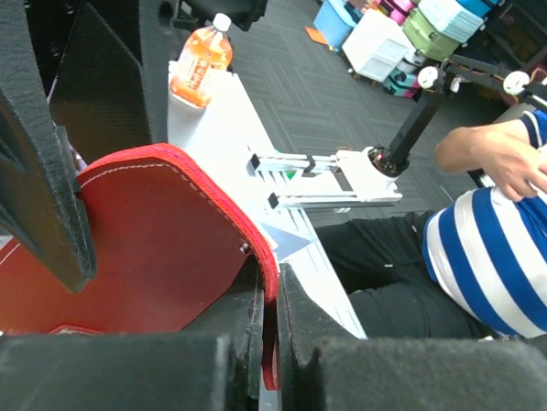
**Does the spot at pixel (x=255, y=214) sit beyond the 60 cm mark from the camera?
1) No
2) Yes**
2

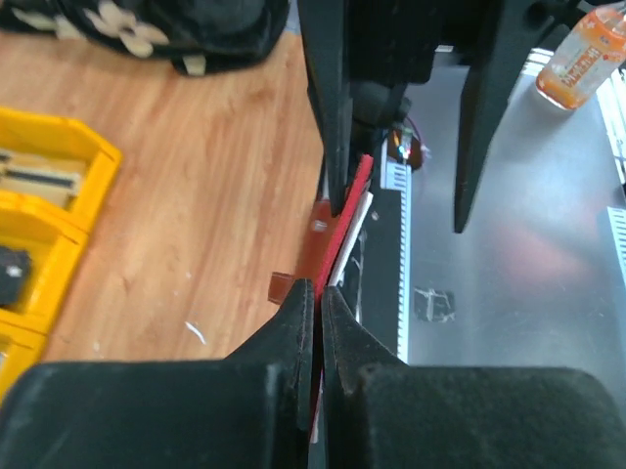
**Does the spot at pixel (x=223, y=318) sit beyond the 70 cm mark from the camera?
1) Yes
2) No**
2

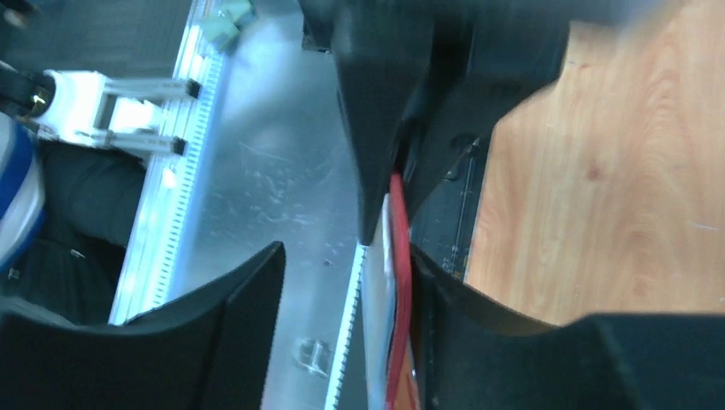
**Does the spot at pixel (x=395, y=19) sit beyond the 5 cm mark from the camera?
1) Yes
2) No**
1

